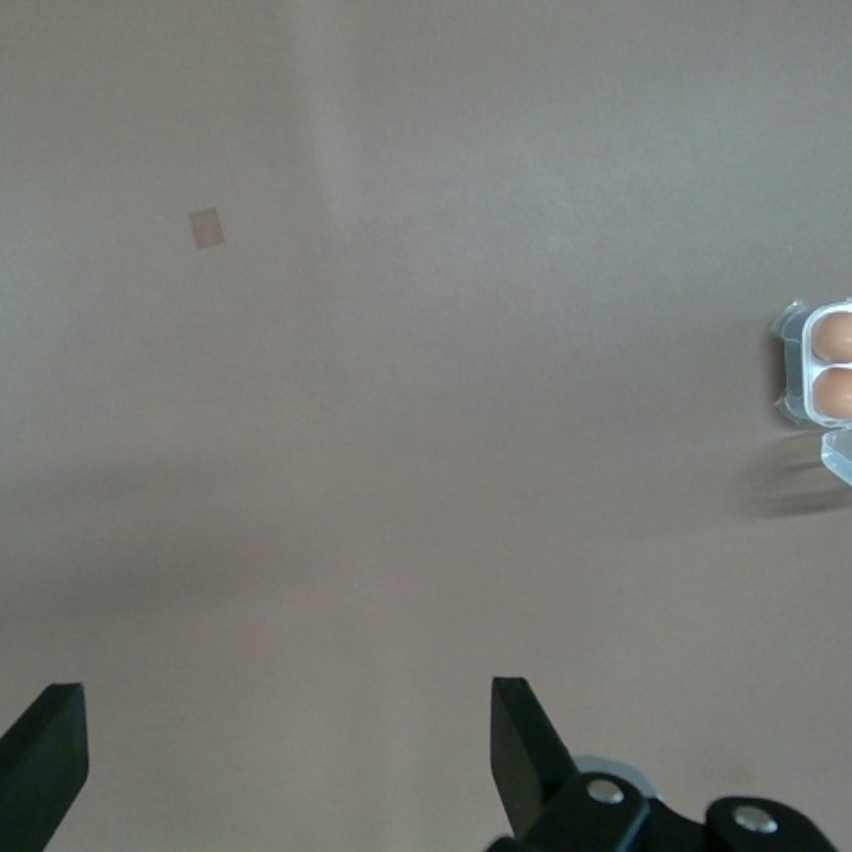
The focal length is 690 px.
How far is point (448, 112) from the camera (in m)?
0.543
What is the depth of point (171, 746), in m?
0.633
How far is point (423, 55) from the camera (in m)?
0.535
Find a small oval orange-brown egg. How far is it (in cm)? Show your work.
Pixel: (845, 336)
Edges: (844, 311), (844, 362)
Size in pixels = 362 − 311 = 51 px
Actual size ≈ 4.1 cm
Distance = focal length × actual size / size in pixels = 690 × 4.1 / 51 = 55.5 cm
